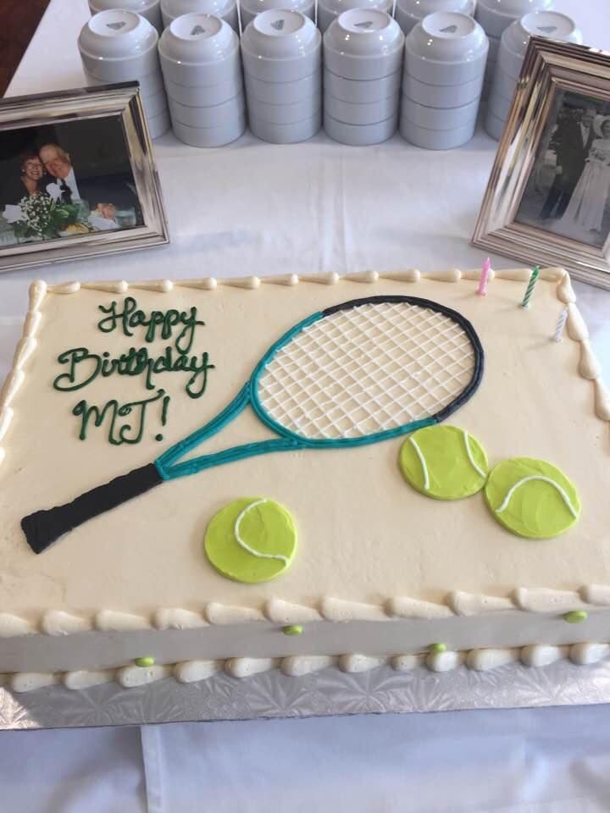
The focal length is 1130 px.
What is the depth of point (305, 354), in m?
0.802
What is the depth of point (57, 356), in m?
0.809
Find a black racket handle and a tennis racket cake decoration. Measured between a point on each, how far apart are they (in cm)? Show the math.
Black racket handle: pixel (87, 506), depth: about 72.8 cm
Tennis racket cake decoration: pixel (319, 394), depth: about 77.9 cm
Difference in the image plane: about 16.7 cm
Depth difference = 77.9 - 72.8 = 5.1 cm
Straight-line distance = sqrt(difference in the image plane^2 + depth difference^2) = sqrt(16.7^2 + 5.1^2) = 17.5 cm
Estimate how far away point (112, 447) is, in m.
0.758
